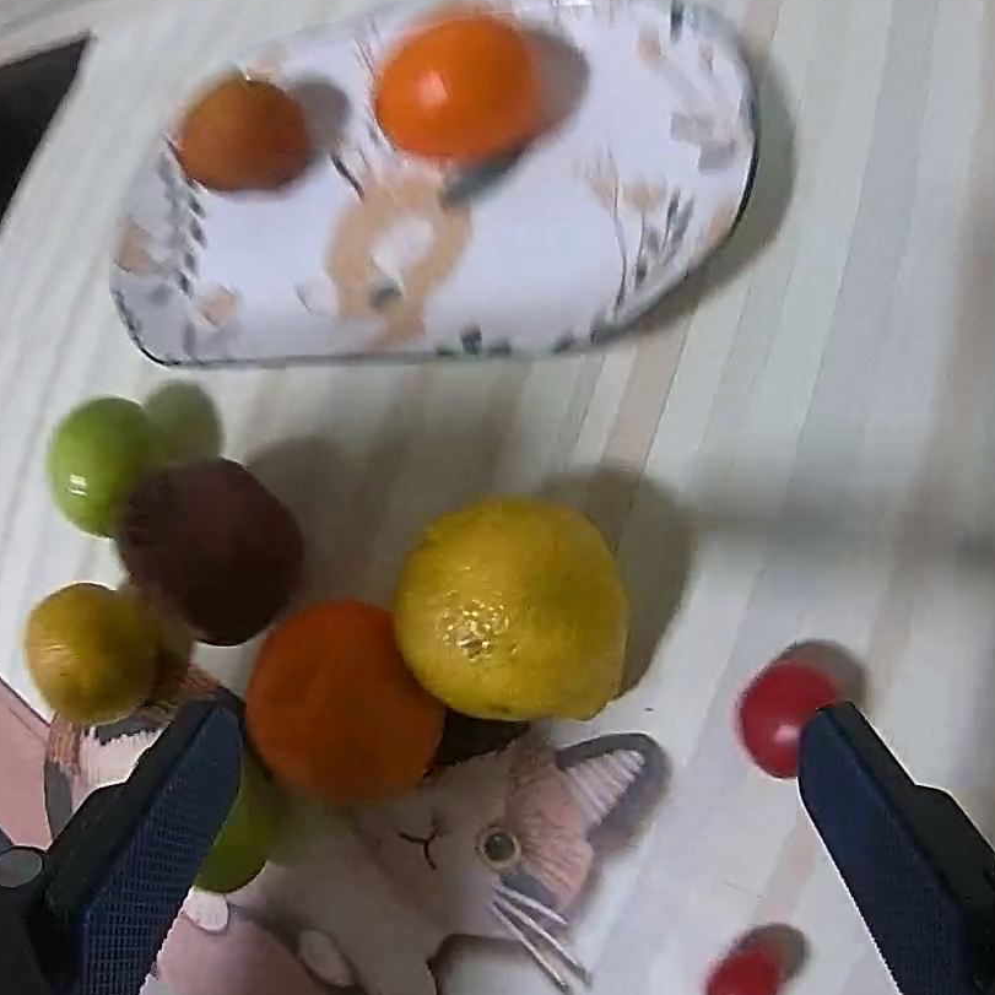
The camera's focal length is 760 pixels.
**Using the yellow lemon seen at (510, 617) as the anchor, which vertical direction in the image is the green apple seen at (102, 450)? Answer up or down.**
up

**Is the patterned plate seen at (388, 252) found to the left or right of the green apple in this wrist-cam image?**
right

**If you use the yellow lemon as a reference, is the green apple on the left or the right in the photo?**
left

**Does the yellow lemon come in wider than 0.04m? Write 1 for yes and 0 for no.**
1

**Does moving the patterned plate seen at (388, 252) to where the yellow lemon is mean moving it farther from the camera or closer to the camera?**
closer

**with the green apple as reference, is the patterned plate seen at (388, 252) up or down in the image**
up

